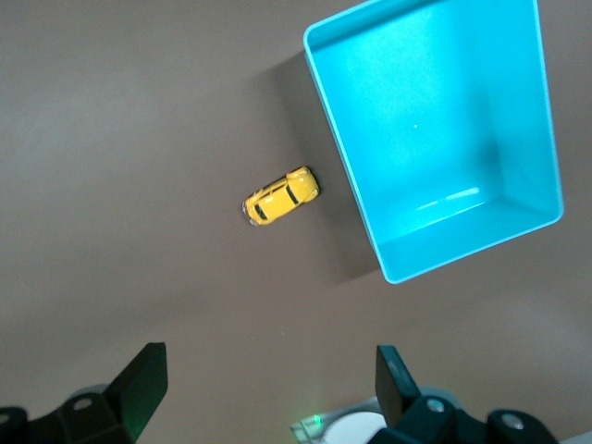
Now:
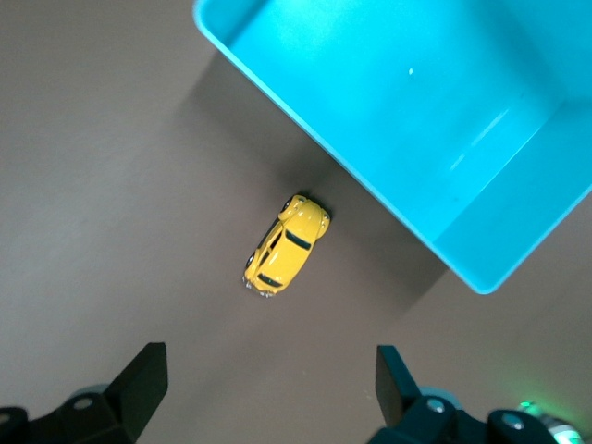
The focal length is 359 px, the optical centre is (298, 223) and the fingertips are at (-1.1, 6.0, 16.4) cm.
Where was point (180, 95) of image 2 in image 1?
[264, 66]
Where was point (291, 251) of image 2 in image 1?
[284, 200]
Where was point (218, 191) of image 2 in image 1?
[256, 138]
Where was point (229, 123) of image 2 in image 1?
[287, 99]
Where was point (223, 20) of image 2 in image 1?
[317, 35]
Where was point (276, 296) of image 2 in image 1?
[258, 227]
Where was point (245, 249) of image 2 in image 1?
[254, 185]
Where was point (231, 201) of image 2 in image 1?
[261, 149]
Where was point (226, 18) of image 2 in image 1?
[320, 35]
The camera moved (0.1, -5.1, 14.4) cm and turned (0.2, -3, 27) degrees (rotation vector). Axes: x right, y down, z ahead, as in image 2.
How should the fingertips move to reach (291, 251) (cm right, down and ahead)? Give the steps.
Same point in image 1: (284, 200)
Lens distortion: small
Without the rotation = (284, 200) rotated by (-0.2, 3, -27) degrees = (294, 206)
Shift in y = 206 - 251 = -45 px
Pixels from centre = 206 - 223 = -17 px
Depth = (focal length · move down - pixels from centre · move ahead) / shift = (359 · (-5.1) - (-17) · 14.4) / (-45) = (-1830.9 - (-244.8)) / (-45) = -1586.1 / (-45) = 35.2 cm
Right of the camera = (x - centre x) · depth / focal length = (291 - 298) · 35.2 / 359 = -0.7 cm
Down from the camera = (y - centre y) · depth / focal length = (251 - 223) · 35.2 / 359 = 2.7 cm
From the fingertips = (right, down, depth) - fingertips = (-0.7, 2.7, 35.2) - (-1.1, 6.0, 16.4) = (0.4, -3.3, 18.8) cm
Between the fingers? no
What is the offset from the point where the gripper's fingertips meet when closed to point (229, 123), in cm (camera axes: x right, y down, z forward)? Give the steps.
Same point in image 1: (287, 99)
Lens distortion: small
Without the rotation = (287, 99) rotated by (-0.2, 3, -27) degrees = (251, 115)
Shift in x = 251 - 229 = 22 px
Pixels from centre = 251 - 298 = -47 px
Depth = (focal length · move right - pixels from centre · move ahead) / shift = (359 · 0.1 - (-47) · 14.4) / 22 = (35.9 - (-676.8)) / 22 = 712.7 / 22 = 32.4 cm
Right of the camera = (x - centre x) · depth / focal length = (229 - 298) · 32.4 / 359 = -6.2 cm
Down from the camera = (y - centre y) · depth / focal length = (123 - 223) · 32.4 / 359 = -9.0 cm
From the fingertips = (right, down, depth) - fingertips = (-6.2, -9.0, 32.4) - (-1.1, 6.0, 16.4) = (-5.1, -15.0, 16.0) cm
Between the fingers? no
